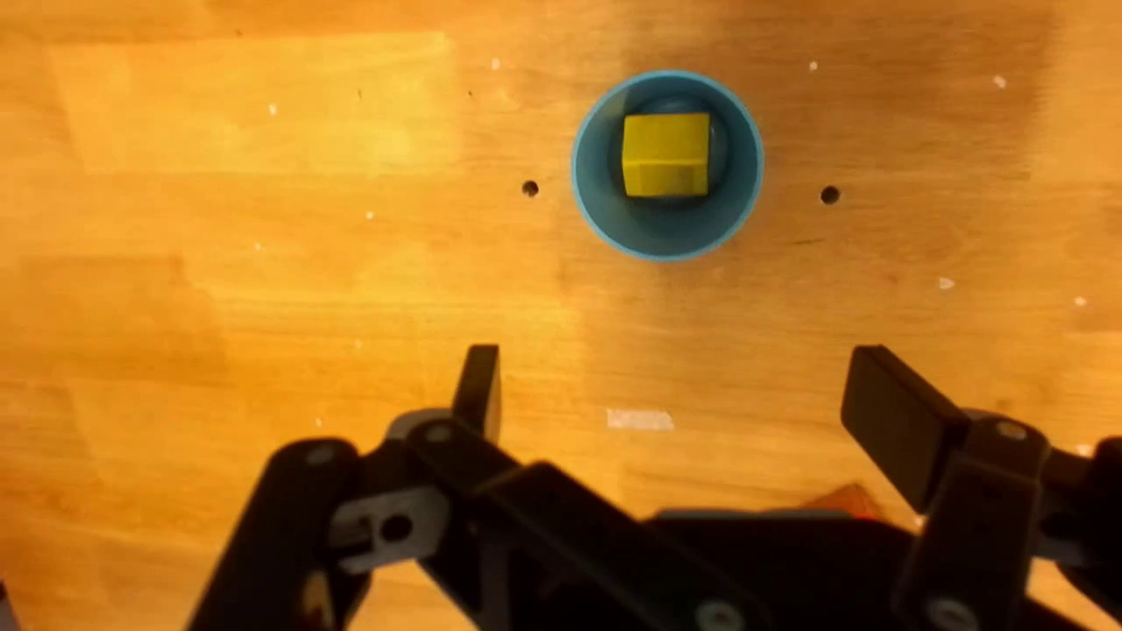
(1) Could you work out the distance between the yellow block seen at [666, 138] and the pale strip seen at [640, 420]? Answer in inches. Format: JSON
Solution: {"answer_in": 7.2}
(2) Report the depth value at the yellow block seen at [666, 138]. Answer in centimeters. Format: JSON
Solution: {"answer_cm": 32.1}
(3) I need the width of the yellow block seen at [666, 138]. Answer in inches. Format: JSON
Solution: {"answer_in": 1.7}
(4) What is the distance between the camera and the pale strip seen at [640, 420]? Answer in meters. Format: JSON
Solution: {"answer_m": 0.415}
